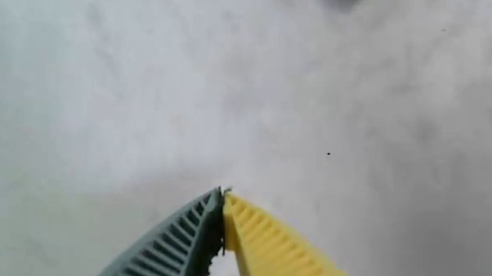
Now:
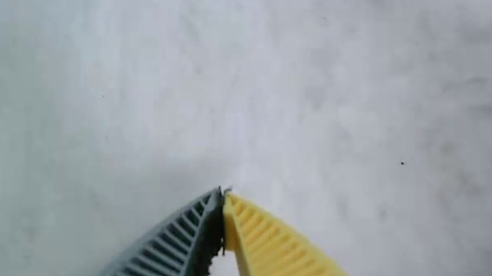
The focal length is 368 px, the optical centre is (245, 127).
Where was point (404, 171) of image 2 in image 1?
[333, 160]
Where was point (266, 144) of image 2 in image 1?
[197, 158]
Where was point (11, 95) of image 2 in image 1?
out of view
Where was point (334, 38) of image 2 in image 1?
[249, 45]
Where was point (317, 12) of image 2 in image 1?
[229, 23]
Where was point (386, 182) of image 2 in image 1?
[318, 174]
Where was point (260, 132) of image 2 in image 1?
[190, 147]
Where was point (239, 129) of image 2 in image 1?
[169, 148]
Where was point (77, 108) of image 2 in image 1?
[5, 155]
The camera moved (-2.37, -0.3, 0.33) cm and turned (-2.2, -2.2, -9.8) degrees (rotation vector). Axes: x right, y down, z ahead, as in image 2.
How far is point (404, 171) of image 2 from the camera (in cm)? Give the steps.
Match in image 1: (333, 160)
Lens distortion: small
Without the rotation = (333, 160) rotated by (2.2, 2.2, 9.8) degrees = (342, 162)
Shift in x = 342 - 404 = -62 px
Pixels from centre = 342 - 245 = 97 px
Depth = (focal length * move right - pixels from centre * move ahead) / shift = (368 * (-2.37) - 97 * 0.33) / (-62) = (-872.16 - 32.01) / (-62) = -904.17 / (-62) = 14.6 cm
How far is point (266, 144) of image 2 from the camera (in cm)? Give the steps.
Match in image 1: (197, 158)
Lens distortion: small
Without the rotation = (197, 158) rotated by (2.2, 2.2, 9.8) degrees = (208, 136)
Shift in x = 208 - 266 = -58 px
Pixels from centre = 208 - 245 = -37 px
Depth = (focal length * move right - pixels from centre * move ahead) / shift = (368 * (-2.37) - (-37) * 0.33) / (-58) = (-872.16 - (-12.21)) / (-58) = -859.95 / (-58) = 14.8 cm
